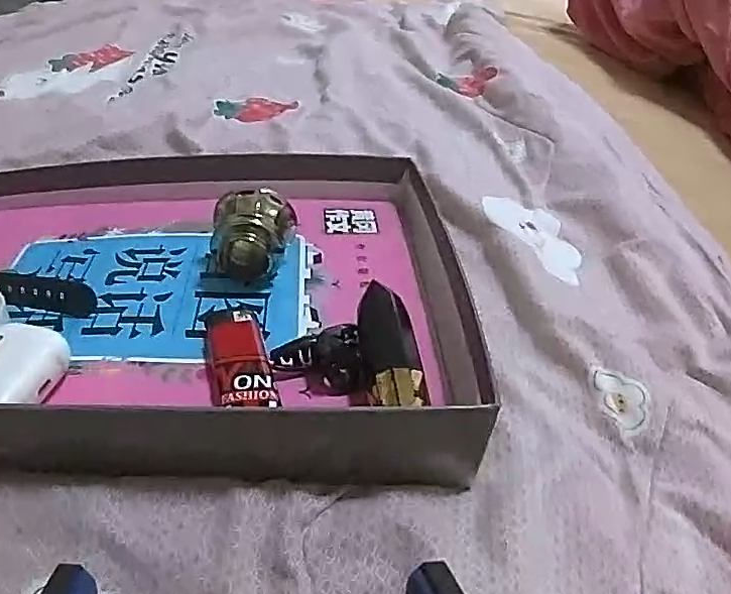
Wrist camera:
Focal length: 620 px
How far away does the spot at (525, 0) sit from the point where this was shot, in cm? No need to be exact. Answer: Roughly 133 centimetres.
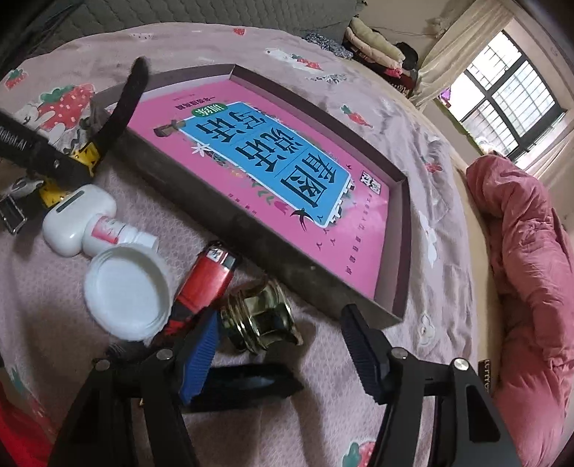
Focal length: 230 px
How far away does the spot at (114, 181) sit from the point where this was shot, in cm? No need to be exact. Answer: Roughly 13 centimetres.
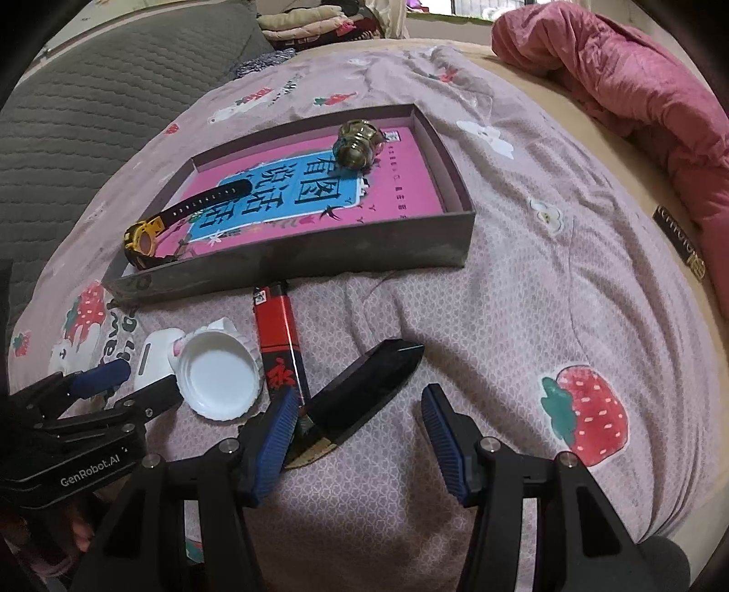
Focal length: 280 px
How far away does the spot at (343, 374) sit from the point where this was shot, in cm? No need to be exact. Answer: Roughly 13 centimetres.
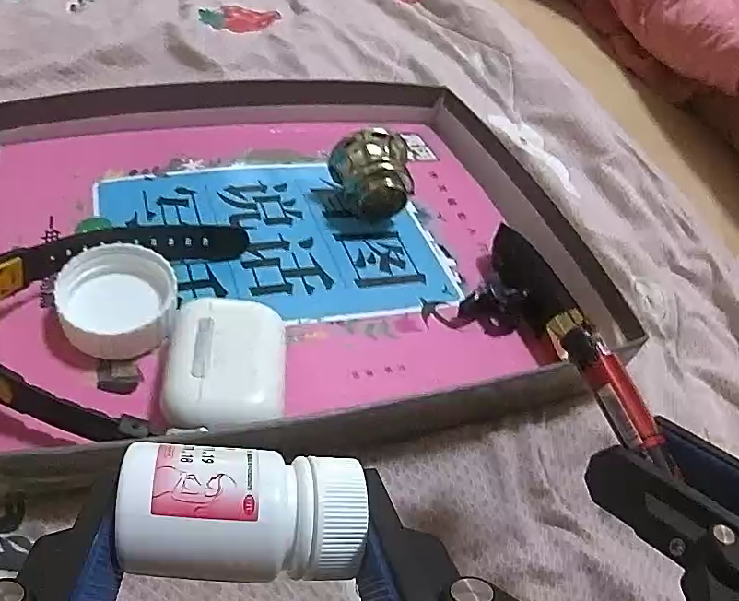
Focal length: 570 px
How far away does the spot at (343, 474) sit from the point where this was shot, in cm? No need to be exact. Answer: Roughly 10 centimetres.
